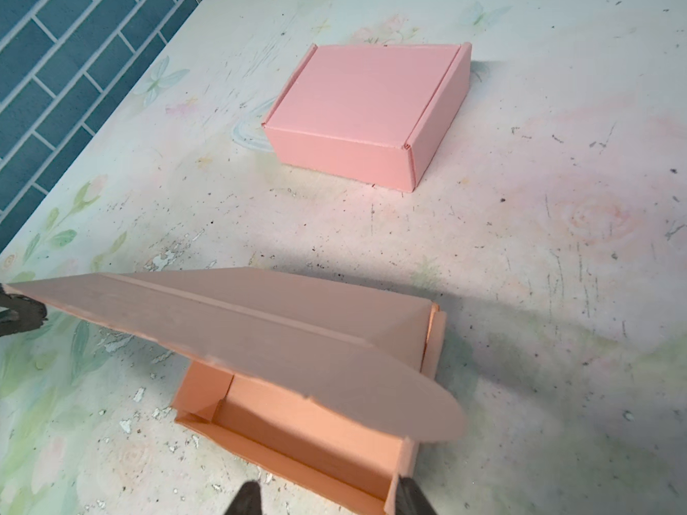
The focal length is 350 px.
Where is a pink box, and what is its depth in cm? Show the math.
Position in the image: (363, 112)
Edges: (348, 177), (379, 45)
Size in pixels = √((379 − 348)² + (177 − 45)²) = 136 px
Real size ≈ 11.2 cm
Depth = focal length × real size ÷ size in pixels = 350 × 11.2 ÷ 136 = 28.8 cm
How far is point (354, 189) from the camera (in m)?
0.308
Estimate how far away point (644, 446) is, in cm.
17.1
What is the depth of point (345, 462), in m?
0.217
